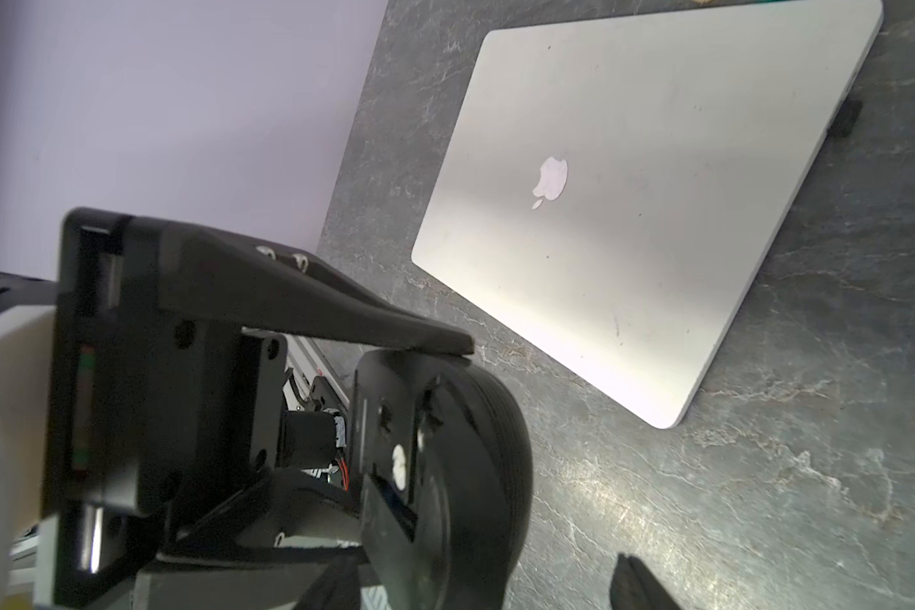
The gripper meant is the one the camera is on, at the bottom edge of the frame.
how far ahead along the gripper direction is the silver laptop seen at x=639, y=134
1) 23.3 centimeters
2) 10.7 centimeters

1

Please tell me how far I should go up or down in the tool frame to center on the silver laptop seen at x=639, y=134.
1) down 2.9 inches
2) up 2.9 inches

2

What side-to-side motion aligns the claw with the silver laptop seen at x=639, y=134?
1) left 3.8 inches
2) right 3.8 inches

2

